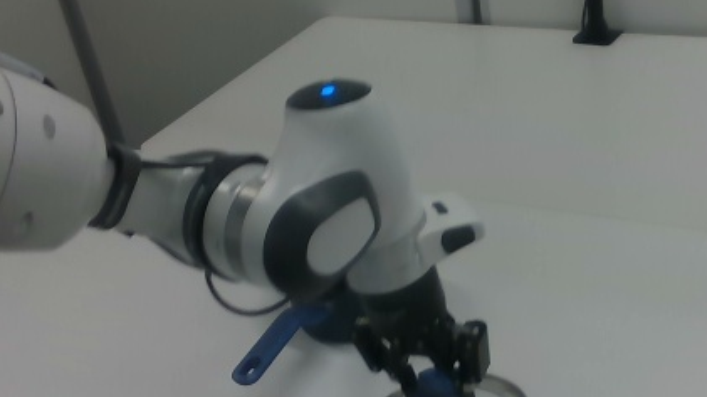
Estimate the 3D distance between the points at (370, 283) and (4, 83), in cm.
36.9
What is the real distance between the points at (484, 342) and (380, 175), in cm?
21.2
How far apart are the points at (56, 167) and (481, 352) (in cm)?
45.8
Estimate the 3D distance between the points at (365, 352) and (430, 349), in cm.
8.3
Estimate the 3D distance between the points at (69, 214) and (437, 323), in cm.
39.6
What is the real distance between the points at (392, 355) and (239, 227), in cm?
25.7
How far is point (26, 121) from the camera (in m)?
0.58
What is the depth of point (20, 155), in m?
0.57
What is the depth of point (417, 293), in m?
0.90
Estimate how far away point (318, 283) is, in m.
0.79
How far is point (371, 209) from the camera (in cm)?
80.8
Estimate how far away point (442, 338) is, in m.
0.94
